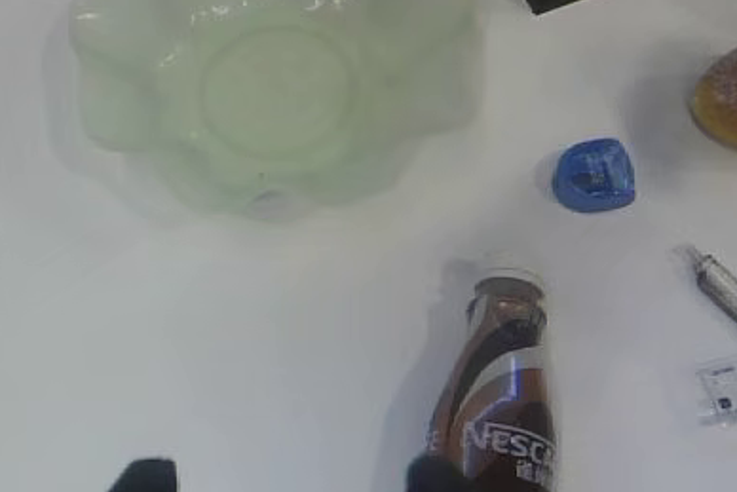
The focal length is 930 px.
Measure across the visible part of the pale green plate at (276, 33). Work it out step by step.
Actual size ≈ 21.5 cm
Edges: (78, 54), (474, 29)
Size in pixels = √((474 - 78)² + (54 - 29)²) = 397 px
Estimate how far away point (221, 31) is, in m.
0.566
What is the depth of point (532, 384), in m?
0.424
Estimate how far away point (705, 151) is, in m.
0.514
